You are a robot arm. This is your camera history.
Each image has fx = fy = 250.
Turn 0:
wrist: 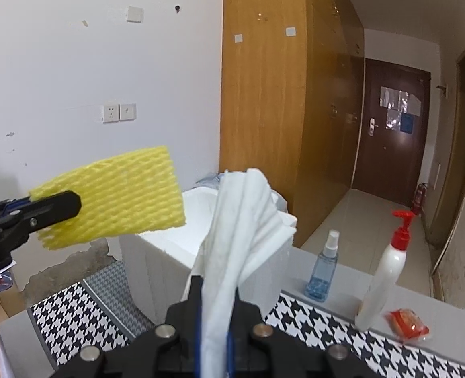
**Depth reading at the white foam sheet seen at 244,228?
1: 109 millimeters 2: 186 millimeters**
1

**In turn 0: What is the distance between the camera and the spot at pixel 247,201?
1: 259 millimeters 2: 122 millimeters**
2

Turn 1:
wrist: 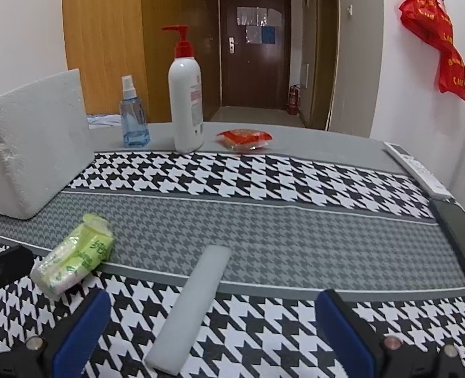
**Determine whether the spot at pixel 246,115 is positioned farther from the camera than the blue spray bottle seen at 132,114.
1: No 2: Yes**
2

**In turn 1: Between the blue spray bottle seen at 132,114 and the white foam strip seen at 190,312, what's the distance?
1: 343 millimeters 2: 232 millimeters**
1

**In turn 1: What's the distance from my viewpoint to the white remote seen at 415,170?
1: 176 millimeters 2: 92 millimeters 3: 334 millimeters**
3

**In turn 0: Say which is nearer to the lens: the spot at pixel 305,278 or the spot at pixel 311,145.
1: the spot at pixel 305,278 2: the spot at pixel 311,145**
1

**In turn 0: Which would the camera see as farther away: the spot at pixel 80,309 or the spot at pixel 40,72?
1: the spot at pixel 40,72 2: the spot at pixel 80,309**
1

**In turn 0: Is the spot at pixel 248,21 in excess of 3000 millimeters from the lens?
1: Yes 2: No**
2

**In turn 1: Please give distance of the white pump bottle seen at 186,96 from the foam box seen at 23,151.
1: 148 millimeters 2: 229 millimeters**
2

